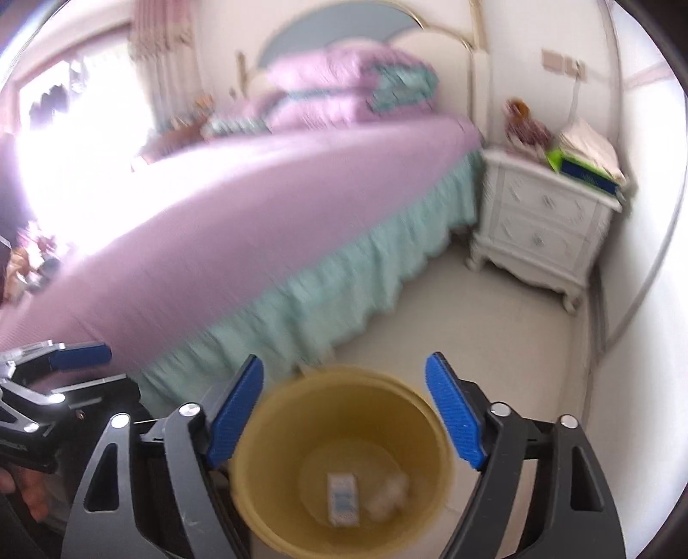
Relative to the spot at (x=360, y=450), the spot at (x=511, y=229) is further back by 27 cm.
The spot at (x=311, y=503) and the spot at (x=511, y=229) sit about 97 cm from each other.
The extra depth of the spot at (x=285, y=313) over the spot at (x=196, y=408) is 37 cm.
Comparing the spot at (x=443, y=488) and the spot at (x=311, y=503), the smaller distance from the camera belongs to the spot at (x=443, y=488).
In this image, the depth of the spot at (x=424, y=203) is roughly 66 cm.
The spot at (x=360, y=450) and the spot at (x=424, y=203) are 62 cm apart.
